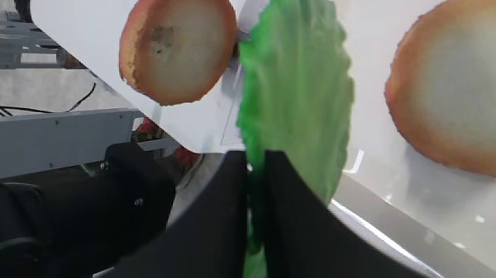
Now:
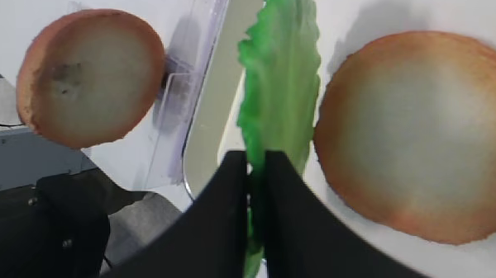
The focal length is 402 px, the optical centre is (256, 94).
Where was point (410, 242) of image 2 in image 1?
[473, 186]
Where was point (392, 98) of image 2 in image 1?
[463, 52]
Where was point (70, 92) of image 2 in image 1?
[163, 53]
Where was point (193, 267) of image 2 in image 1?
on the gripper
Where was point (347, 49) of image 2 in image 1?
[416, 14]
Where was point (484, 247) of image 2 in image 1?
out of view
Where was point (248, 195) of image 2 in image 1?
on the gripper
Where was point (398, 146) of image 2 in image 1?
[467, 94]
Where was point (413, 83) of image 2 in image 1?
[484, 37]
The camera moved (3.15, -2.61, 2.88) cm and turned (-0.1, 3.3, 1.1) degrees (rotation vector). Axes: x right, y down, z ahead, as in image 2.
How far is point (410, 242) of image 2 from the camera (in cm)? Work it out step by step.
In image 1: (473, 186)
Lens distortion: small
Corrected for the turn = (473, 186) rotated by (0.1, -3.3, -1.1) degrees = (446, 179)
Parallax in y = 179 - 242 = -63 px
Pixels from centre = 179 - 94 = 85 px
Depth = (focal length * move down - pixels from centre * move ahead) / parallax = (402 * (-2.61) - 85 * 2.88) / (-63) = (-1049.22 - 244.8) / (-63) = -1294.02 / (-63) = 20.5 cm
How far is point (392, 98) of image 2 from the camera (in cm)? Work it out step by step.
In image 1: (463, 52)
Lens distortion: small
Corrected for the turn = (463, 52) rotated by (0.1, -3.3, -1.1) degrees = (434, 49)
Parallax in y = 49 - 98 = -49 px
Pixels from centre = 49 - 94 = -45 px
Depth = (focal length * move down - pixels from centre * move ahead) / parallax = (402 * (-2.61) - (-45) * 2.88) / (-49) = (-1049.22 - (-129.6)) / (-49) = -919.62 / (-49) = 18.8 cm
